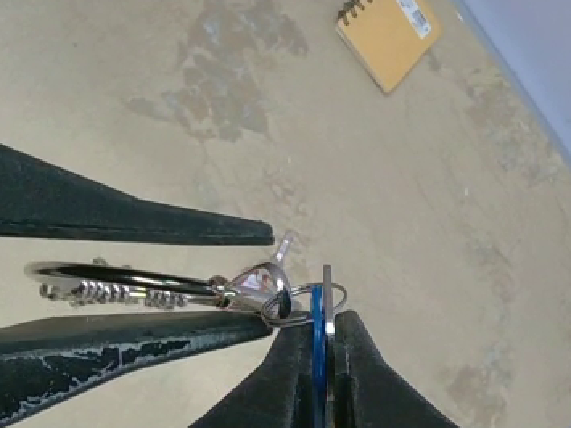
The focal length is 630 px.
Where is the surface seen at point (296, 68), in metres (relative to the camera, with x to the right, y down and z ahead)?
(0.011, -0.126, 0.558)

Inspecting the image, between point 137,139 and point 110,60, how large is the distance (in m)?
0.06

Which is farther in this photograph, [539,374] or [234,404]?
[539,374]

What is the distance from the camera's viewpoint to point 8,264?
43.0 centimetres

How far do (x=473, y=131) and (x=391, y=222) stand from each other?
153mm

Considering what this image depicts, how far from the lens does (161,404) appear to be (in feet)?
1.53

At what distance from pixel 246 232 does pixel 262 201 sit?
378 mm

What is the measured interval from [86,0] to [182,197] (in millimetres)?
157

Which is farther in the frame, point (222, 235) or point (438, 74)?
point (438, 74)

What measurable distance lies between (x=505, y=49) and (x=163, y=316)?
64.8 cm

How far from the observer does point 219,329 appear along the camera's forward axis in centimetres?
14.1

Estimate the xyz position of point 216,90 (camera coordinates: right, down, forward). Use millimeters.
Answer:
(-55, -98, 519)

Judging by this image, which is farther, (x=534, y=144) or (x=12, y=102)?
(x=534, y=144)

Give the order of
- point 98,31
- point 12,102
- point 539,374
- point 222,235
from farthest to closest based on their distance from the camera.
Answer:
point 539,374
point 98,31
point 12,102
point 222,235

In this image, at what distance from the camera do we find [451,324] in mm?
613

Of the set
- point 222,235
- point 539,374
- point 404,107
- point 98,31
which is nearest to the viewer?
point 222,235

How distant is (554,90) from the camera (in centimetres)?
70.8

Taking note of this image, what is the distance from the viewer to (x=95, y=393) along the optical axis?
0.45 m

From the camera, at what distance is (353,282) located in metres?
0.56

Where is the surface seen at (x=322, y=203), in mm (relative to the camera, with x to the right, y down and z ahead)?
(33, -9, 555)

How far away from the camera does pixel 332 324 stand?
130mm

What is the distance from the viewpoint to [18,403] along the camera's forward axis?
0.11 meters

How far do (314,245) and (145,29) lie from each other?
218 millimetres
